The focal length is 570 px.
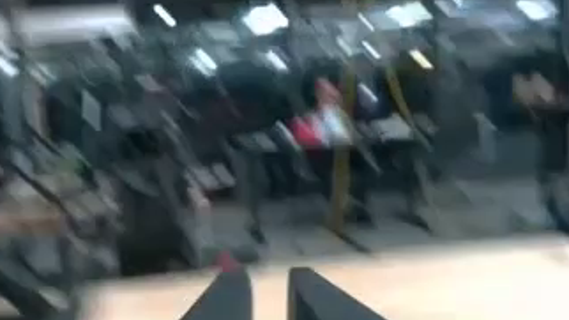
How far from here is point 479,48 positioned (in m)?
4.861

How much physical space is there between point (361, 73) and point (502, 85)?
44.65 inches

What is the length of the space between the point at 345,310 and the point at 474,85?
5.044 metres

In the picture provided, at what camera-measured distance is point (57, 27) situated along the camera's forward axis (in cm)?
457.8

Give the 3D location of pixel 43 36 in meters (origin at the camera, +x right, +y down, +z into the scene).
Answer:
(-1.963, -1.008, 4.561)

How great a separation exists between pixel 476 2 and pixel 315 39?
132.6cm

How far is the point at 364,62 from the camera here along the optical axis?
4.814 m

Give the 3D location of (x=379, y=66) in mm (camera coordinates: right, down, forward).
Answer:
(751, -755, 4826)

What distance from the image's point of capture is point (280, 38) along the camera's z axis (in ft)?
15.589

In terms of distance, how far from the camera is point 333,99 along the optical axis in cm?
478.6

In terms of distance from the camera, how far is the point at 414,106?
4.849 meters

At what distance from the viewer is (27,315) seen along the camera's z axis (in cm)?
71.1

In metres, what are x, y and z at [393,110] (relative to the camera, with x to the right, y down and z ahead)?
(0.868, -0.397, 4.835)

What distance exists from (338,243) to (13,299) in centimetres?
369.8

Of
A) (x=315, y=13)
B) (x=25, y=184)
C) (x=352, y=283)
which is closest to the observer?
(x=352, y=283)

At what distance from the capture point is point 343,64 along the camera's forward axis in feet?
15.741

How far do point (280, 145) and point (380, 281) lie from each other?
172.69 inches

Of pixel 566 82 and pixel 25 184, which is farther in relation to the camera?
pixel 566 82

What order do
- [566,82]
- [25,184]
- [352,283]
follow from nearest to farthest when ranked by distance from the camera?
1. [352,283]
2. [25,184]
3. [566,82]

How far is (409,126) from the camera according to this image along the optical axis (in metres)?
4.849

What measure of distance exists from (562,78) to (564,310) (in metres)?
4.416

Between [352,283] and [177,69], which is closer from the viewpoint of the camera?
[352,283]

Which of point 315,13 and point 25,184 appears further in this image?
point 315,13
